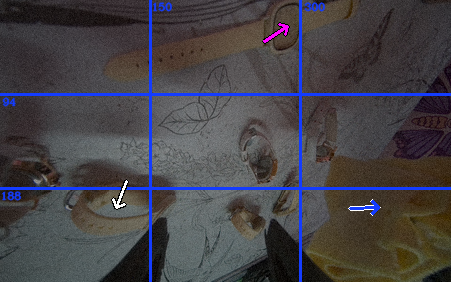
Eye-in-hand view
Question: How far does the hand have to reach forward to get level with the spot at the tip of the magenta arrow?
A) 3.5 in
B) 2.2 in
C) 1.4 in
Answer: A) 3.5 in

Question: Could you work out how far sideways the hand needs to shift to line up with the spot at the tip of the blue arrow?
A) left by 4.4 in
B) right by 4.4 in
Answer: B) right by 4.4 in

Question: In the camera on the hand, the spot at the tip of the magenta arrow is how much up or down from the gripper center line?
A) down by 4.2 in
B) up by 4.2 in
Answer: B) up by 4.2 in

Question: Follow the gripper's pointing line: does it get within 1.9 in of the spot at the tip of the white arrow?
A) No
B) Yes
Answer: A) No

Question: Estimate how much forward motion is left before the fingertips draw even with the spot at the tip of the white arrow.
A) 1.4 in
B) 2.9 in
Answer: A) 1.4 in

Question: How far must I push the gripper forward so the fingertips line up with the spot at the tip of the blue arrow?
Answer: 0.6 in

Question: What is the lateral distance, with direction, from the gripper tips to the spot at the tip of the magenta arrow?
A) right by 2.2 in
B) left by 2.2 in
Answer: A) right by 2.2 in

